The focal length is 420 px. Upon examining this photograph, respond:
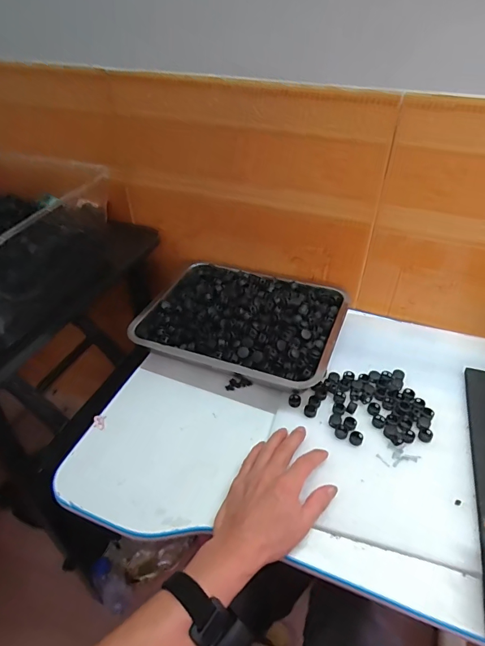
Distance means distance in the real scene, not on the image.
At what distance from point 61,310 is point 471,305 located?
63.8 centimetres

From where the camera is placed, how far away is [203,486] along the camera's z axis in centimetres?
51.5

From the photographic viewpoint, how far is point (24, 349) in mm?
563

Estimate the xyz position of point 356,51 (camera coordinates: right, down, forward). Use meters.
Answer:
(0.304, -0.726, 1.119)

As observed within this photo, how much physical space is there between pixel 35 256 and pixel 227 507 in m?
0.421

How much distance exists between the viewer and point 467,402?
58.8 cm

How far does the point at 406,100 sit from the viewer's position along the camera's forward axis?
1.762 ft

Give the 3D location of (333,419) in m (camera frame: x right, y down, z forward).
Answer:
(0.123, 0.131, 0.566)

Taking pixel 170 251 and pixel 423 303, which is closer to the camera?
pixel 423 303

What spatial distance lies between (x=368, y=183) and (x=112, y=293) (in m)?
0.453

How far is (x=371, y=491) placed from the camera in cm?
49.8

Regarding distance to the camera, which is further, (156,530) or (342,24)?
(342,24)

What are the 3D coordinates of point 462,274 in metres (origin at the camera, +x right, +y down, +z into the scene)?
(0.346, -0.077, 0.659)

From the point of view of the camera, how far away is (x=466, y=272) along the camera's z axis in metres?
0.656

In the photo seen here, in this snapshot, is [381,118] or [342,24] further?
[342,24]

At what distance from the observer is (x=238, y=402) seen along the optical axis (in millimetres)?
610

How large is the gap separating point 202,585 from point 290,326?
1.178ft

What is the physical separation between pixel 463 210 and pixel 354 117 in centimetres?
20.8

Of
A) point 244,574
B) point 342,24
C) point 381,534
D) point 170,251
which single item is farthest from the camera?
point 342,24

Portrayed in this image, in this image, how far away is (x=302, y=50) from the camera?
41.96 inches

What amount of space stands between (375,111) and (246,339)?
1.154 feet

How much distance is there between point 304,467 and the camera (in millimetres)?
486

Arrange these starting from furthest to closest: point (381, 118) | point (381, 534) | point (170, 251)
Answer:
1. point (170, 251)
2. point (381, 118)
3. point (381, 534)
